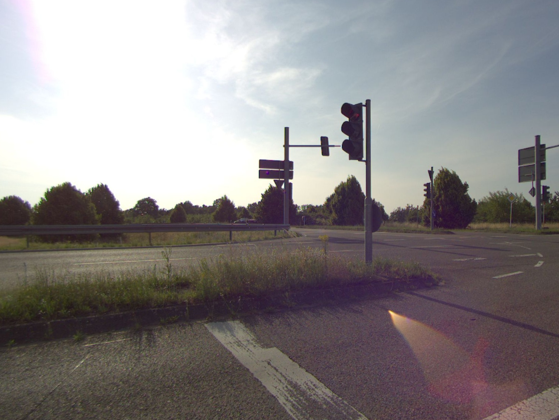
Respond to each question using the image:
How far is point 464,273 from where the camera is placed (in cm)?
822

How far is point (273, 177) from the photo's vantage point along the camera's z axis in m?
26.0

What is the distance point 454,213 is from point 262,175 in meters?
29.7

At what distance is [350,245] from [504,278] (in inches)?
278

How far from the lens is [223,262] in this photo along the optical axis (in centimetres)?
607

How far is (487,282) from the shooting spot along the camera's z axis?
720 centimetres

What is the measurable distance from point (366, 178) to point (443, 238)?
12.3 m

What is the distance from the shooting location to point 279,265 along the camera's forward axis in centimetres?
654

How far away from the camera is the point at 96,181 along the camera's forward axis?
187ft

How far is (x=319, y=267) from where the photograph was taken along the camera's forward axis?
22.7ft

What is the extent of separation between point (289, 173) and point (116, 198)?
1595 inches

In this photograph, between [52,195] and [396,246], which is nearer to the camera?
[396,246]

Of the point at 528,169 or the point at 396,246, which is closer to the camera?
the point at 396,246

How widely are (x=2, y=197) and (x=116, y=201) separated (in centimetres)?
3276

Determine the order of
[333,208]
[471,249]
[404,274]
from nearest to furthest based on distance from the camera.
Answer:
[404,274] → [471,249] → [333,208]

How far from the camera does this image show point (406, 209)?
6982 cm

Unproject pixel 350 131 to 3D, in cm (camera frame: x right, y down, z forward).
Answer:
(151, -160, 764)

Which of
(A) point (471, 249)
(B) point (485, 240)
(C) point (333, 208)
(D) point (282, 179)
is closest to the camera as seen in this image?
(A) point (471, 249)

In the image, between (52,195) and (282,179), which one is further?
(52,195)

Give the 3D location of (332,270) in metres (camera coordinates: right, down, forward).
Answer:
(1.02, 1.09, 6.82)

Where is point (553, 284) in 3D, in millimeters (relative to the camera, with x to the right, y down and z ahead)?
(5550, 1453, 7033)

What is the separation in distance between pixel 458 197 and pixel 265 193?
33.4m

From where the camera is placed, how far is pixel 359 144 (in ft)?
24.6
